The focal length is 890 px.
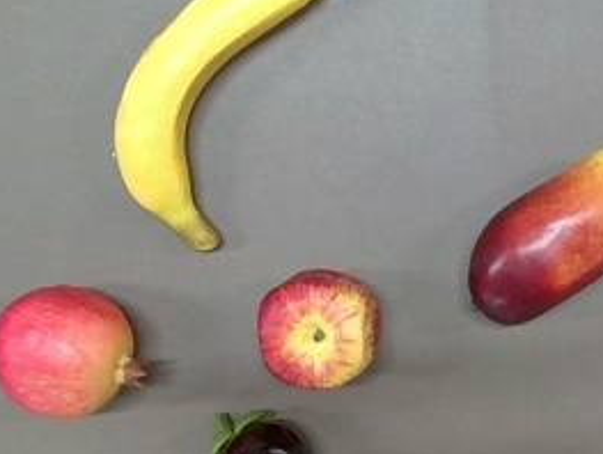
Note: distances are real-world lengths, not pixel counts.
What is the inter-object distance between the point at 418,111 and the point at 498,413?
19.5 centimetres

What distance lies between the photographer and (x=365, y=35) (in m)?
0.539

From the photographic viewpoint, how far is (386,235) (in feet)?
1.795

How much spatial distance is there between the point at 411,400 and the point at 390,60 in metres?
0.208

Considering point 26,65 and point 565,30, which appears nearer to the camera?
point 565,30

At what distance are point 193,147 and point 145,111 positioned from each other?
0.149 ft

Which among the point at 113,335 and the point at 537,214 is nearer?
the point at 537,214

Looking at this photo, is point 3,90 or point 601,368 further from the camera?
point 3,90

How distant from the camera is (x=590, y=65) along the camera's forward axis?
1.712ft

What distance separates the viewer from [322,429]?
56.3cm

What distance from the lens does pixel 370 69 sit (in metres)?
0.540

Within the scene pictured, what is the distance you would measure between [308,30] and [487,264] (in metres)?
0.174

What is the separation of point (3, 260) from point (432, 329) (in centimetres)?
26.7

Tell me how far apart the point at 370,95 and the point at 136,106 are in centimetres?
13.3

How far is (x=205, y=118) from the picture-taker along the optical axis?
556 millimetres

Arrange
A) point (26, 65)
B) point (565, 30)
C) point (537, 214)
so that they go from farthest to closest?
1. point (26, 65)
2. point (565, 30)
3. point (537, 214)

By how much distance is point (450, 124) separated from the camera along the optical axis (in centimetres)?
53.6

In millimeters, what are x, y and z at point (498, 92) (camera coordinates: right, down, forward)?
(118, -80, 531)

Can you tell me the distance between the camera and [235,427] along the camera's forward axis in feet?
1.858

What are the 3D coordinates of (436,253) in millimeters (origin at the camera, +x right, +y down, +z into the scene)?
(83, 16, 543)

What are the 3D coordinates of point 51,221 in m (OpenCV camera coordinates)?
(-0.150, -0.002, 0.575)

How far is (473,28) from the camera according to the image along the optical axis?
1.738 ft

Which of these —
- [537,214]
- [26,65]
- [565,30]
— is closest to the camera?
[537,214]
